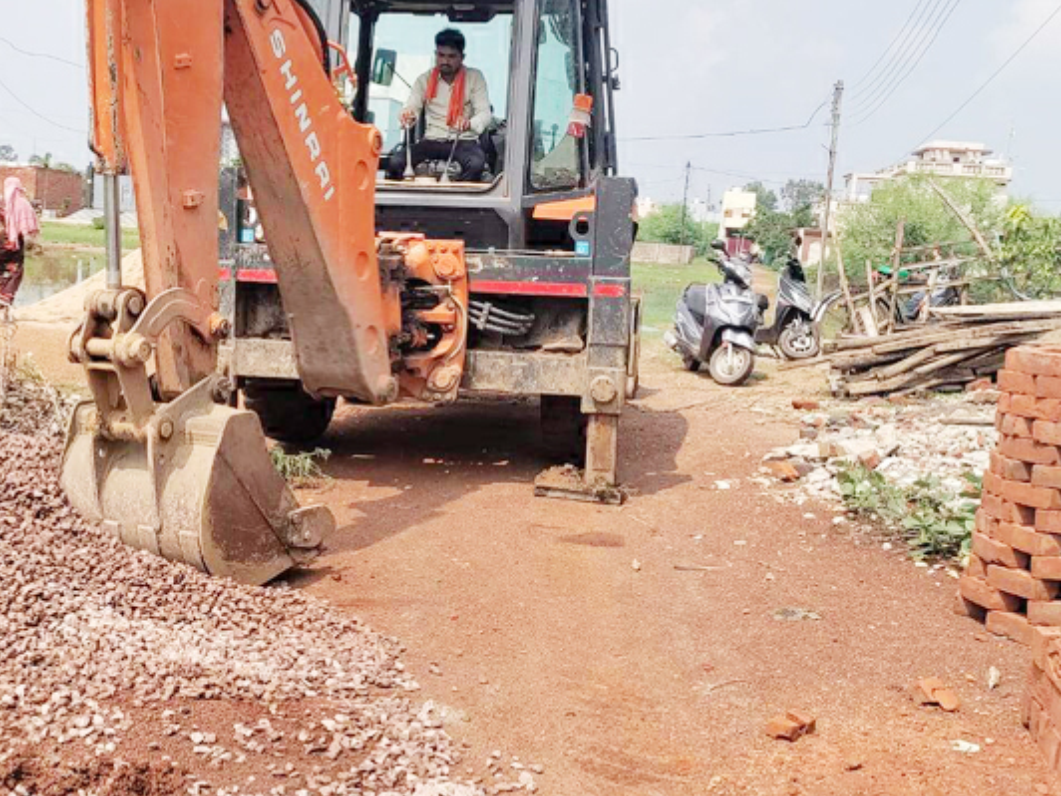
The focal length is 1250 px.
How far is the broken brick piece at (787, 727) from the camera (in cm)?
396.4
